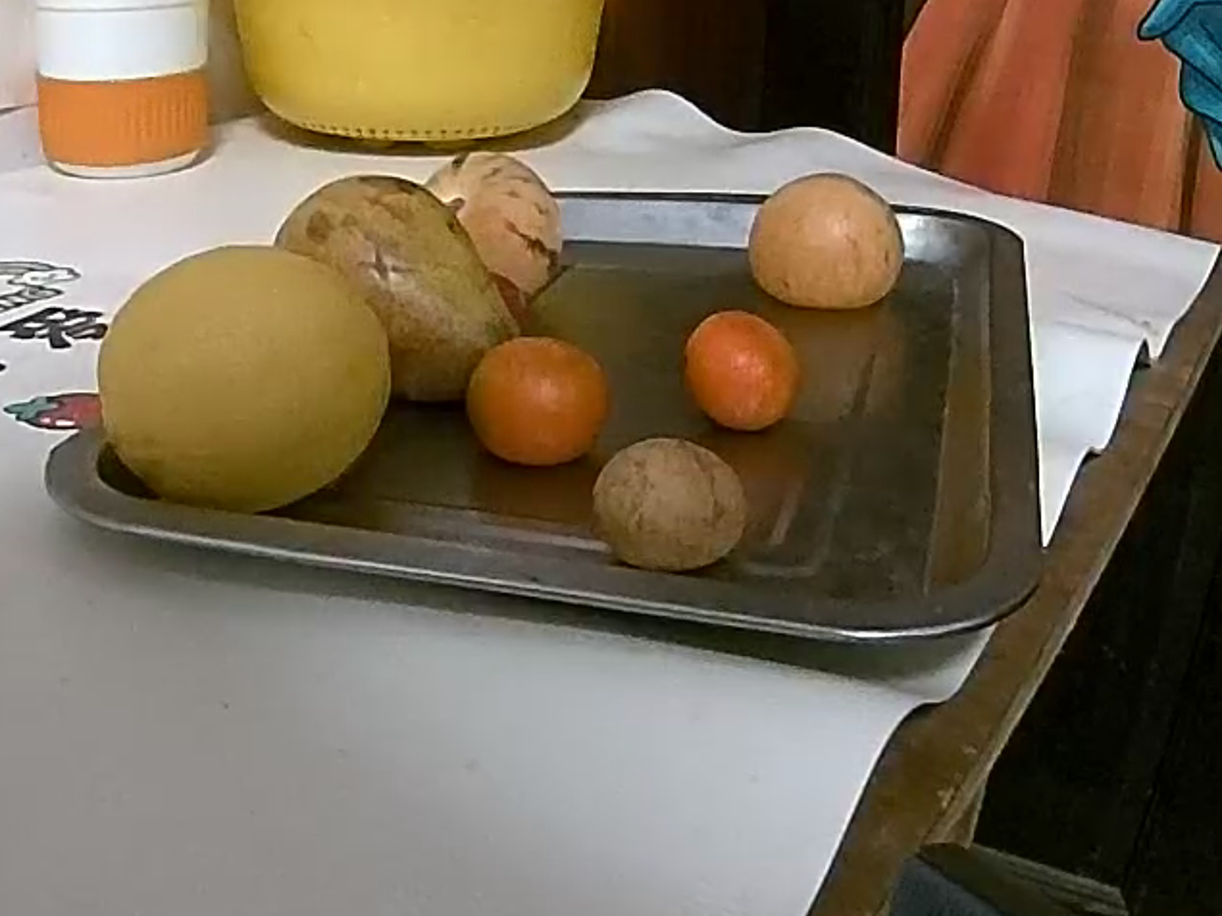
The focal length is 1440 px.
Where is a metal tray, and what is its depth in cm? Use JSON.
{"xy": [893, 499], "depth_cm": 30.5}
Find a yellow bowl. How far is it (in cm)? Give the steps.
Position in the image: (445, 49)
Opposite edges: (239, 38), (597, 38)
Span in pixels = 597 - 239 = 358 px
Physical span ≈ 16.7 cm
Distance = focal length * physical span / span in pixels = 1440 * 16.7 / 358 = 67.2 cm
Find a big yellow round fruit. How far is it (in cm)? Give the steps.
Position in the image: (241, 378)
Opposite edges: (99, 379), (389, 379)
Span in pixels = 389 - 99 = 290 px
Physical span ≈ 6.1 cm
Distance = focal length * physical span / span in pixels = 1440 * 6.1 / 290 = 30.3 cm
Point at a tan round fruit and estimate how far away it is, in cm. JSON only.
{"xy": [818, 239], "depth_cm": 41.7}
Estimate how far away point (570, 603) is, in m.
0.248
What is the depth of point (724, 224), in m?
0.501
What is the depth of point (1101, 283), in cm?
49.7
